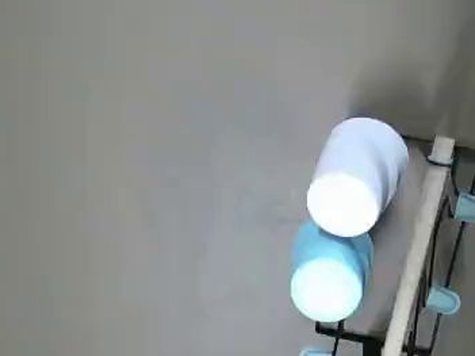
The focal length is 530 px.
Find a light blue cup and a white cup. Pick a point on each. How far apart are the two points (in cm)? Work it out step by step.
Light blue cup: at (330, 264), depth ≈ 40.6 cm
White cup: at (363, 157), depth ≈ 40.9 cm
Offset in the image plane ≈ 8.7 cm
Depth offset = 40.9 − 40.6 = 0.3 cm
Distance = √(offset in the image plane² + depth offset²) = √(8.7² + 0.3²) = 8.7 cm
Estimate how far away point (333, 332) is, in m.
0.594
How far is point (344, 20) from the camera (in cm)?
51.8
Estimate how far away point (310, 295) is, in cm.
41.7
